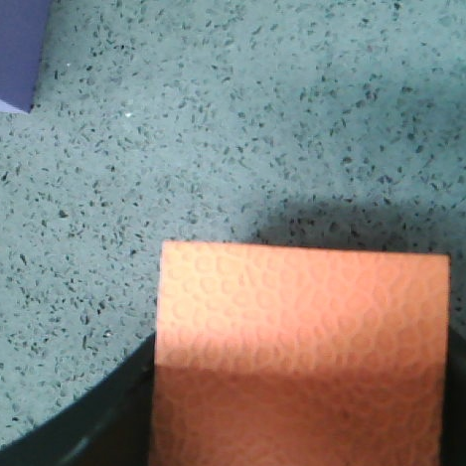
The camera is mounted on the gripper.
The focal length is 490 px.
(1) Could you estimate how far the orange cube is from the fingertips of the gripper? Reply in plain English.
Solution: The distance from the fingertips to the orange cube is 2.7 centimeters.
